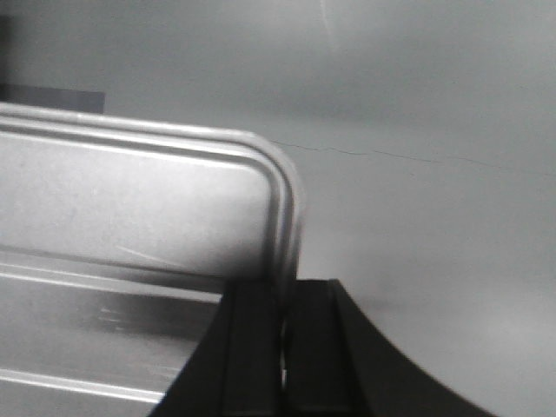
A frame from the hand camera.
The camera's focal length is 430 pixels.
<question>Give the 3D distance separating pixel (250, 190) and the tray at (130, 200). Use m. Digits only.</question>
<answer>0.037</answer>
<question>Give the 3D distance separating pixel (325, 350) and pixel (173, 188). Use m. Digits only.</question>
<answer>0.065</answer>
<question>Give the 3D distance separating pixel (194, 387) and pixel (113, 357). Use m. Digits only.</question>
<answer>0.084</answer>
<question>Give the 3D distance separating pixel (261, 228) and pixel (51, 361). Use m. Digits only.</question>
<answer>0.088</answer>
